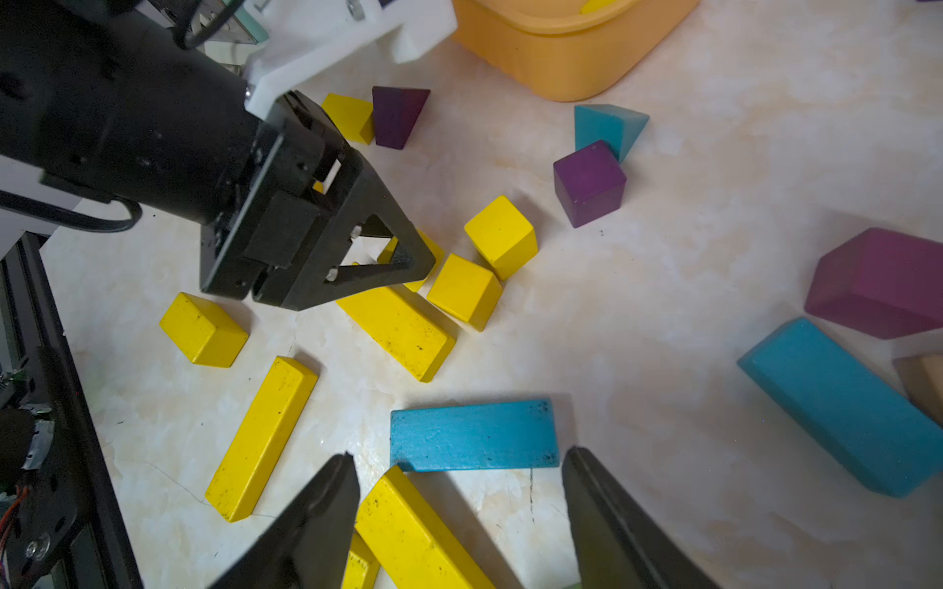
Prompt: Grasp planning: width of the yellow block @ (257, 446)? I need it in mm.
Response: 32 millimeters.

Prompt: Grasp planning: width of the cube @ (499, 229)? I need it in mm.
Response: 31 millimeters.

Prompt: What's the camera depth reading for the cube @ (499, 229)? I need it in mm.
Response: 188 millimeters.

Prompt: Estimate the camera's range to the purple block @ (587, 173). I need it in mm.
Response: 183 millimeters.

